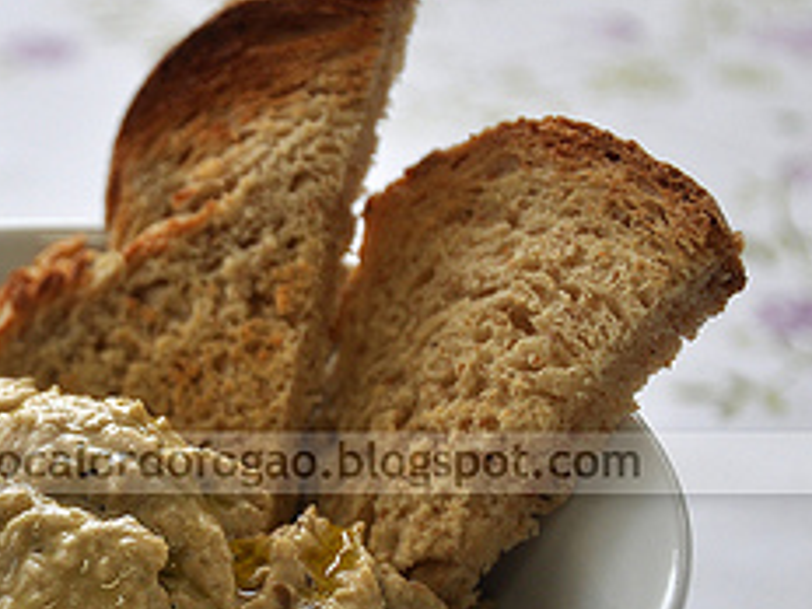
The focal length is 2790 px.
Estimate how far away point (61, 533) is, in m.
0.271
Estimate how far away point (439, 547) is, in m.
0.296
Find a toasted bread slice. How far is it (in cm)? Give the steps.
Position in the image: (512, 323)
Edge pixels: (369, 540), (635, 145)
Size in pixels = sqrt((635 - 369)^2 + (540 - 145)^2) = 476 px
True size ≈ 5.2 cm
Distance from the camera = focal length * true size / size in pixels = 2790 * 5.2 / 476 = 30.5 cm
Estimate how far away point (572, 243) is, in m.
0.303
